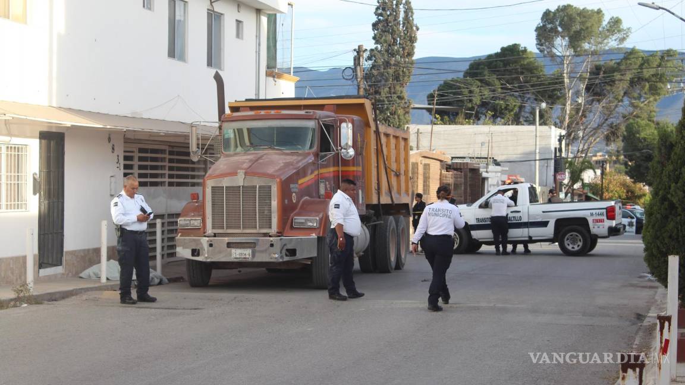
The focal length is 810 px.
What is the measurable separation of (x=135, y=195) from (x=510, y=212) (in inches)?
509

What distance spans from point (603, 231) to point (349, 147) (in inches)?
420

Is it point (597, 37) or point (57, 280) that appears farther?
point (597, 37)

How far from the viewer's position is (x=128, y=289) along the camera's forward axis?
1214cm

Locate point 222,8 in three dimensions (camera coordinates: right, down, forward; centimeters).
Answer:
(-315, -484, 2117)

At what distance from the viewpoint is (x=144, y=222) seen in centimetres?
1233

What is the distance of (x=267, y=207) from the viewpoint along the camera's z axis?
12930mm

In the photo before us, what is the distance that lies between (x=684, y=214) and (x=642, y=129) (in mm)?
62069

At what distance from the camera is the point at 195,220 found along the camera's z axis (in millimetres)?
13359

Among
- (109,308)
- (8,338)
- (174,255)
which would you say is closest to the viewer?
(8,338)

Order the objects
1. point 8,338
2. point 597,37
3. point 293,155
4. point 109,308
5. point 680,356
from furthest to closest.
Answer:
point 597,37, point 293,155, point 109,308, point 8,338, point 680,356

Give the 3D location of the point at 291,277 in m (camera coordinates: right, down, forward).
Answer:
(-1.03, 1.71, 16.14)

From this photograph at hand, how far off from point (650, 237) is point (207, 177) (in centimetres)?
722

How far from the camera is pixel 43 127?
46.8ft

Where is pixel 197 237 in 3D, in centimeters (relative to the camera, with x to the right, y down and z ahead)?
(-239, 74, 1322)

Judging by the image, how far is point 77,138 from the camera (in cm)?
1553

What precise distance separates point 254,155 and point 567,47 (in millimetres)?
55459

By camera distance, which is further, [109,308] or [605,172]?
[605,172]

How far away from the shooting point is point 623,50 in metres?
63.0

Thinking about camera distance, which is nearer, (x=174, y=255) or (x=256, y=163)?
(x=256, y=163)

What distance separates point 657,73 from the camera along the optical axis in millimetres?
60062

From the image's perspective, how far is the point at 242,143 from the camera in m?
14.3

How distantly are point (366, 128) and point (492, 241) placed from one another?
870 centimetres
